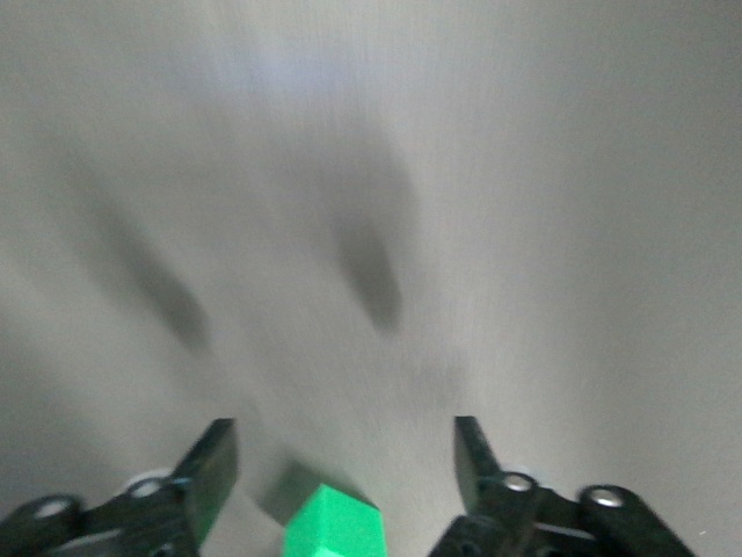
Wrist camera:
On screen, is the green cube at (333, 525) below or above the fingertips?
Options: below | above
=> below
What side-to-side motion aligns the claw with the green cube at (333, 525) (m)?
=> 0.008 metres to the left.
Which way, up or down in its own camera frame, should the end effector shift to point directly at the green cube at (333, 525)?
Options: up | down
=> down
